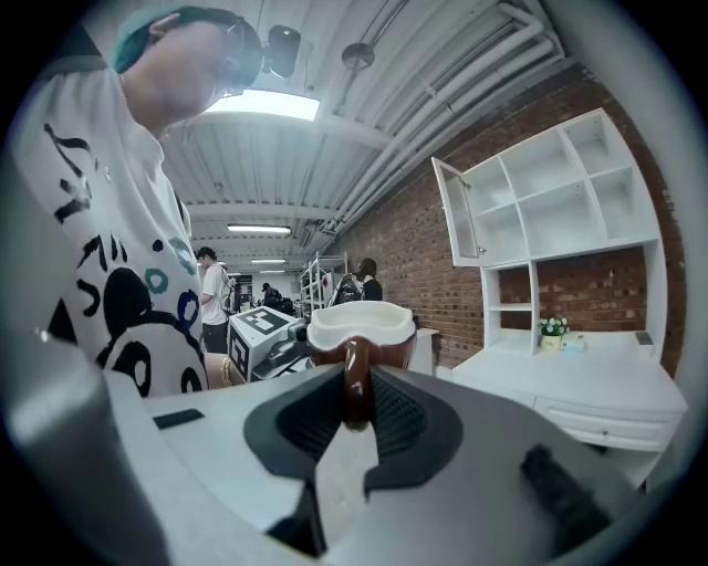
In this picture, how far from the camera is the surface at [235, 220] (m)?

About 3.32 meters

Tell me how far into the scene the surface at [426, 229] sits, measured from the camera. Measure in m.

About 1.70 meters

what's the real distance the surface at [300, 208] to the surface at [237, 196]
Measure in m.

About 1.31 meters

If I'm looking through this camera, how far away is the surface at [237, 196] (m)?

About 2.67 meters

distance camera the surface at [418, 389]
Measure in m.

About 0.07 meters

